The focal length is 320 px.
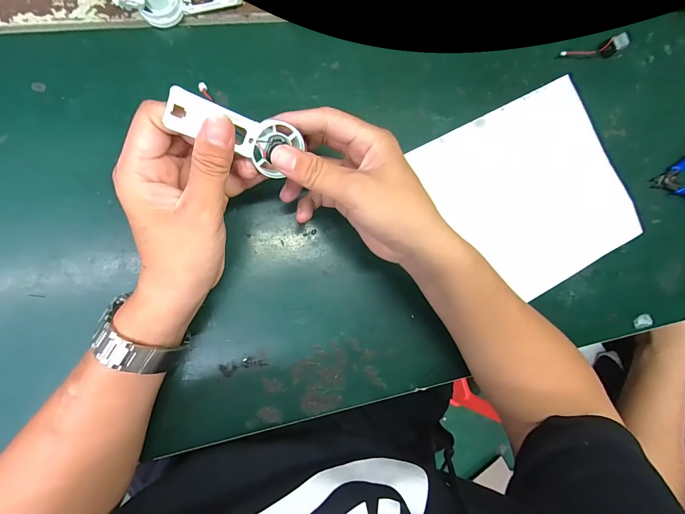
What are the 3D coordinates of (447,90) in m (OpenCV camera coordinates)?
(0.116, -0.184, 0.353)

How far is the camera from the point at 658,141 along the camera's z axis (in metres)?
0.398

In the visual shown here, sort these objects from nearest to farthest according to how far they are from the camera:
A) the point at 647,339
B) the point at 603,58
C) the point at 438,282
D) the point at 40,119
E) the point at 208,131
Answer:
1. the point at 208,131
2. the point at 438,282
3. the point at 40,119
4. the point at 603,58
5. the point at 647,339

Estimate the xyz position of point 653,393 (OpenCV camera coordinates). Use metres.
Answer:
(0.402, 0.177, 0.412)

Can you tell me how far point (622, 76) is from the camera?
15.48 inches

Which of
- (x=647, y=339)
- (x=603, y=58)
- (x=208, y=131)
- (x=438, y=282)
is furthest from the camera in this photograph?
(x=647, y=339)

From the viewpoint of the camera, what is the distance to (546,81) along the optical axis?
372 millimetres

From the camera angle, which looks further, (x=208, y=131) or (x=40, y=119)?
(x=40, y=119)

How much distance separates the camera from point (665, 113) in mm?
399

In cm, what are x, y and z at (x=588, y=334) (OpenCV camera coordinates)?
(28.6, 9.0, 37.1)

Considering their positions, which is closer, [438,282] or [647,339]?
[438,282]

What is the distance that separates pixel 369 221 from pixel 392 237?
0.81 inches

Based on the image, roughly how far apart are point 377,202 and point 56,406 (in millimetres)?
259

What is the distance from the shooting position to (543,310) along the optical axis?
0.360 m

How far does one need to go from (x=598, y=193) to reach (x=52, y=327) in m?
0.541

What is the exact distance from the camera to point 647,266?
1.286 ft

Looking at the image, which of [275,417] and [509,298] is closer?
[509,298]

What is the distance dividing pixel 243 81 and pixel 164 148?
15.9 centimetres

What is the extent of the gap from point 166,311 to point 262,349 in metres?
0.116

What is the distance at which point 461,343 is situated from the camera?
0.295 meters

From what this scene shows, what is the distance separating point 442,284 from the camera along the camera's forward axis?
24.8 cm

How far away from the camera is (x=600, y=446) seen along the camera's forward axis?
249 mm

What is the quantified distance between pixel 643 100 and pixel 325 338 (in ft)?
1.576
